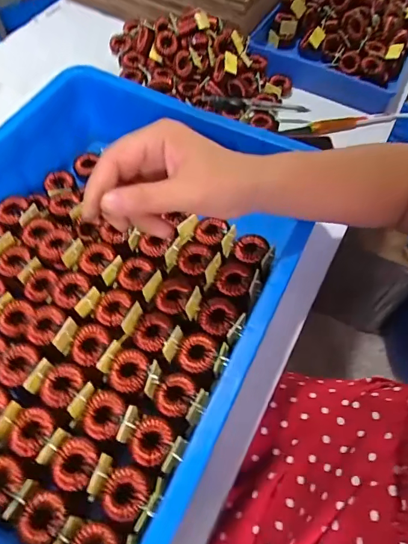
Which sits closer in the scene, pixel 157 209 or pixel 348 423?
pixel 157 209

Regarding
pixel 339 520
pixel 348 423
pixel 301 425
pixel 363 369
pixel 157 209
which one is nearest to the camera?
pixel 157 209

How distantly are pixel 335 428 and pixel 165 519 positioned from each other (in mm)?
237

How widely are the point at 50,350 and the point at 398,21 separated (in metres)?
0.63

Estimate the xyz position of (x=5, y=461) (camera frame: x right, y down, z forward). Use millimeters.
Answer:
(-144, 138, 298)

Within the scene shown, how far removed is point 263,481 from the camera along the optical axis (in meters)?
0.44

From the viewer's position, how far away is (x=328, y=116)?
55.9 centimetres

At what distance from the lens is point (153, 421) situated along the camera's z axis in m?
0.32

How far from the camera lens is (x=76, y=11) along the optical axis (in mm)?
727

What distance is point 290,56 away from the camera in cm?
59.2

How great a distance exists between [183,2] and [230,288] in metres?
0.47

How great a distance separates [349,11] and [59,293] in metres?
0.55

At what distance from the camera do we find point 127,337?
36.0cm

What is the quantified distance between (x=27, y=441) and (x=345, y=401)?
35.5 centimetres

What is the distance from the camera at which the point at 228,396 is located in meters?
0.30

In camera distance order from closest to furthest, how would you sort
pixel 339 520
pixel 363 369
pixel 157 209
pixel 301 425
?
pixel 157 209, pixel 339 520, pixel 301 425, pixel 363 369

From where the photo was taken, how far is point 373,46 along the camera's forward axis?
581 millimetres

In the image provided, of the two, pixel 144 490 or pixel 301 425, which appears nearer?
pixel 144 490

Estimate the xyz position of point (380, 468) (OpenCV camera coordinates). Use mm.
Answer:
(154, 172, 351)

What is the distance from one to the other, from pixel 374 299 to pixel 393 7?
1.943 feet

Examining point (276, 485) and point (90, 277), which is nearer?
point (90, 277)

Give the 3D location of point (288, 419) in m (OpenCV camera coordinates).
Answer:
(0.102, 0.177, 0.483)

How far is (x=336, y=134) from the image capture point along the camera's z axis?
556 millimetres
